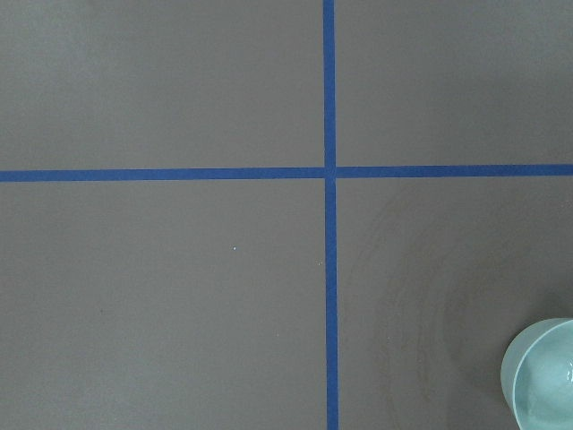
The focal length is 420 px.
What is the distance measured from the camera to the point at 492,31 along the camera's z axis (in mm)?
368

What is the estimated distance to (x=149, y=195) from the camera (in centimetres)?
37.5

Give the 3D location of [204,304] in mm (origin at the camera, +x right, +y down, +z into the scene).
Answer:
(-74, 78, 374)

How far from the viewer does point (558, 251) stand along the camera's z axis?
1.197ft

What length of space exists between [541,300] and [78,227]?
418mm

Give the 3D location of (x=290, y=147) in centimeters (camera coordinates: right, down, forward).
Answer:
(0.4, -6.2, 37.2)

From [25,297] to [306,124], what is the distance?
30.0cm

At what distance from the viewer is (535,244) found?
36.5 cm

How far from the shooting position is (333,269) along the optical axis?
1.215 ft

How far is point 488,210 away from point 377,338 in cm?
15.0

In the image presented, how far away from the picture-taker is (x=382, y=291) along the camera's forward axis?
0.369 metres

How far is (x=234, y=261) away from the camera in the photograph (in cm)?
37.3

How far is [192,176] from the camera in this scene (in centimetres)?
37.4

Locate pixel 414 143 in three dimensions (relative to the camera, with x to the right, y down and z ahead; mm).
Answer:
(113, -65, 369)

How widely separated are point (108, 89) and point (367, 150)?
240 mm

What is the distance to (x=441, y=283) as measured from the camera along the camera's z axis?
1.205 ft

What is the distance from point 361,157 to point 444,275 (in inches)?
5.04

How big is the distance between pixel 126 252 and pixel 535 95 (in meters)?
0.391
